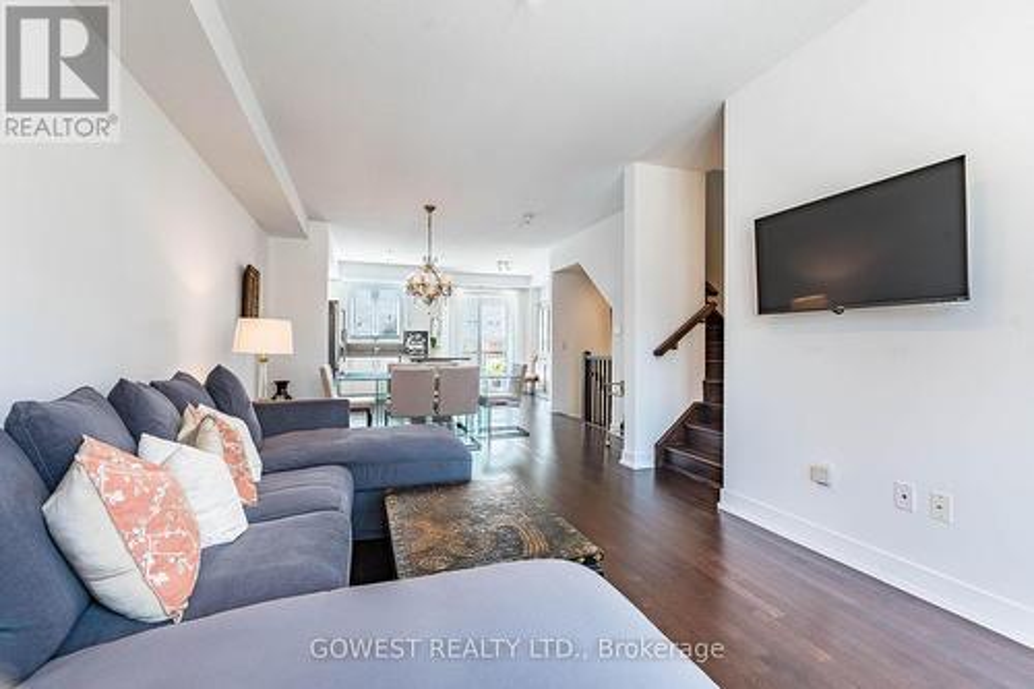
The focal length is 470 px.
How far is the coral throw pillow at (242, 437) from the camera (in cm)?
220.7
